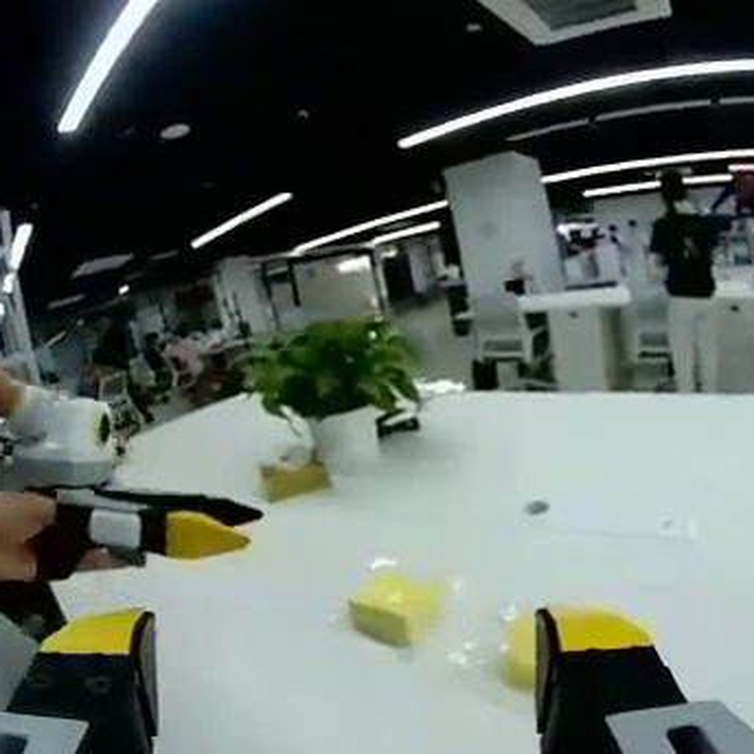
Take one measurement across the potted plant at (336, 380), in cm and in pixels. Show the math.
Actual size ≈ 26.7 cm
Edges: (302, 418), (388, 325)
Size in the image = √((388 - 302)² + (418 - 325)²) = 127 px
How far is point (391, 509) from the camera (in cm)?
77.9
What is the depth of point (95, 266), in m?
5.249
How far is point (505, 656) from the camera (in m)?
0.402
